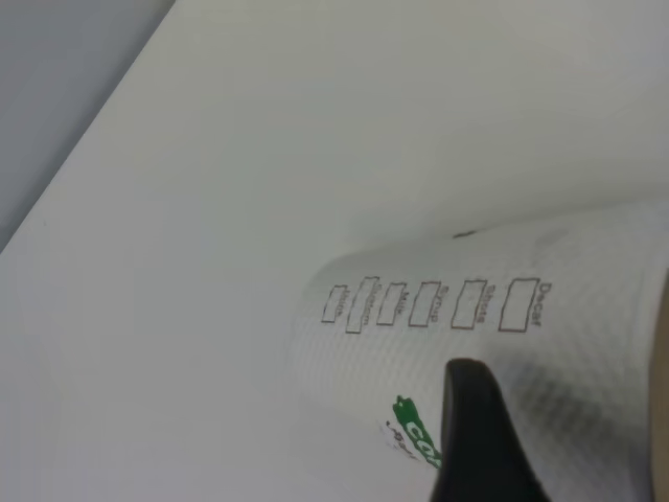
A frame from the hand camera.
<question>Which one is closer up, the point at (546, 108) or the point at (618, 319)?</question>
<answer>point at (618, 319)</answer>
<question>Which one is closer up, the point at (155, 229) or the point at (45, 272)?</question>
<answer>point at (155, 229)</answer>
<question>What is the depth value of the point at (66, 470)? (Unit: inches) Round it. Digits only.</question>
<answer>17</answer>
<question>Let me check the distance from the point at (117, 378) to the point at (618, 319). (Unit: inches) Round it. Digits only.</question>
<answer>13</answer>
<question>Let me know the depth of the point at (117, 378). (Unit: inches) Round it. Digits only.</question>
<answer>16</answer>
